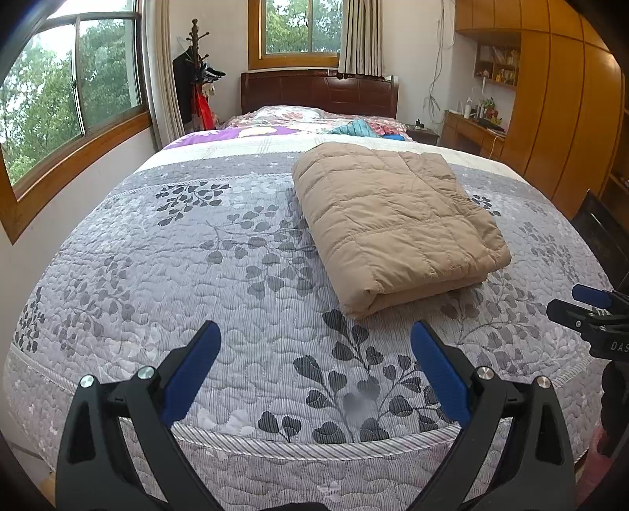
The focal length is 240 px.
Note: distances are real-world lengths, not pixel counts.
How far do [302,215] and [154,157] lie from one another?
707mm

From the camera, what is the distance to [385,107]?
2.341 meters

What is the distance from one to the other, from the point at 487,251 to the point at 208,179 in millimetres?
541

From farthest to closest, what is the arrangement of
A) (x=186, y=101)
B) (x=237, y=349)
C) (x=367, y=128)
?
(x=186, y=101)
(x=367, y=128)
(x=237, y=349)

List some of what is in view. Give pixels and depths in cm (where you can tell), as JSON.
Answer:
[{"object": "orange wooden wardrobe", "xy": [566, 98]}, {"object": "folded tan quilted garment", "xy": [393, 219], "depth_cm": 24.8}, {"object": "headboard", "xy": [320, 93], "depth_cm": 225.8}, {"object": "wide wood-framed side window", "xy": [74, 98]}, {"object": "grey leaf-patterned bedspread", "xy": [196, 275], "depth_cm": 28.7}]

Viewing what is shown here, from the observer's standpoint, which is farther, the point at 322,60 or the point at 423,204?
the point at 322,60

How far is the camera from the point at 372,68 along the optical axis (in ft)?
6.673

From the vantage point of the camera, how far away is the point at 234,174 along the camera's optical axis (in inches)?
19.77

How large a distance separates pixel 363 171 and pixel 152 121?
1.963 metres

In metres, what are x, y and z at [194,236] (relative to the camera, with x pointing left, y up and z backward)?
(0.194, 0.036, -0.345)

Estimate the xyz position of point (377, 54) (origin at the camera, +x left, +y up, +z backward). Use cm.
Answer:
(-66.9, 226.7, -190.6)

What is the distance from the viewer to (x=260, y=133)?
3.228 feet

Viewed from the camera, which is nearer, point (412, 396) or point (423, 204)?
point (412, 396)

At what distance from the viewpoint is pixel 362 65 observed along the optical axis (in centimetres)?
201.3

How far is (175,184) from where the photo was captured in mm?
480

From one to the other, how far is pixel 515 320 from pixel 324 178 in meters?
0.337

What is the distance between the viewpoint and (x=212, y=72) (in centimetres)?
162.5

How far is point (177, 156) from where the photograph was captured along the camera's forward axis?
648 millimetres
